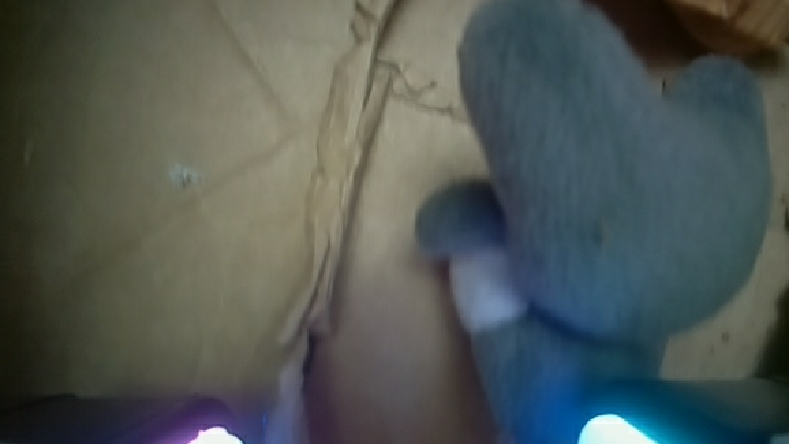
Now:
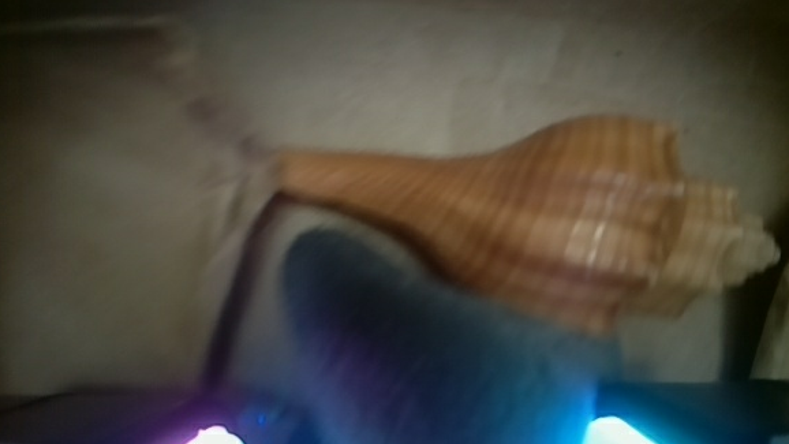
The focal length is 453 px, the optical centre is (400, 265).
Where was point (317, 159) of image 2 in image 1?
out of view
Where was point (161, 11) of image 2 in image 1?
out of view
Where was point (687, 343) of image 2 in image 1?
[776, 135]
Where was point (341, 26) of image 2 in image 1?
out of view
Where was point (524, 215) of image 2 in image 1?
out of view
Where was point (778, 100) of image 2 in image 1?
out of view
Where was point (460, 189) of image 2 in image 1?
out of view
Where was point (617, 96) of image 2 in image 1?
out of view
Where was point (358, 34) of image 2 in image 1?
out of view
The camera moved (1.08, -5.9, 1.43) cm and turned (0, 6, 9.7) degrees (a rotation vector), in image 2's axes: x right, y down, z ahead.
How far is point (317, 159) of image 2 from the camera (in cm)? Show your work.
In image 1: out of view, so can't triangulate
Estimated depth: about 6.9 cm
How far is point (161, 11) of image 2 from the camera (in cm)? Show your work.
In image 1: out of view, so can't triangulate
Estimated depth: about 6.6 cm
